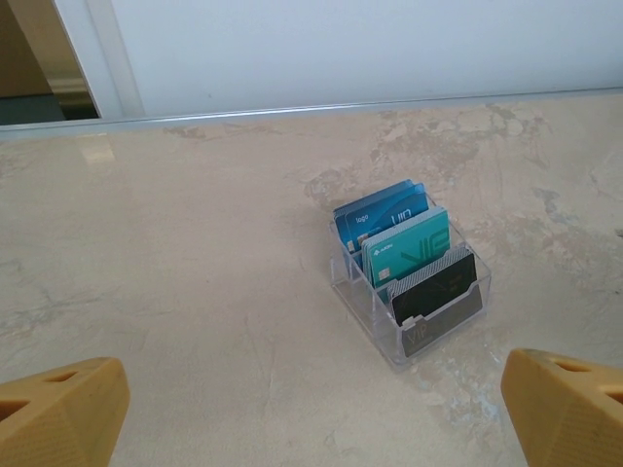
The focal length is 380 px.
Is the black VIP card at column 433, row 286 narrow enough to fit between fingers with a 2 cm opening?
No
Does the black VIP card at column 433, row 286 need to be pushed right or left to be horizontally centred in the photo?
Left
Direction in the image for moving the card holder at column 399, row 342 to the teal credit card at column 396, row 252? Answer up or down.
Up
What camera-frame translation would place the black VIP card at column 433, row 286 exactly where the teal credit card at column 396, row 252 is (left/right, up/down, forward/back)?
Left 3 cm, up 3 cm, forward 1 cm
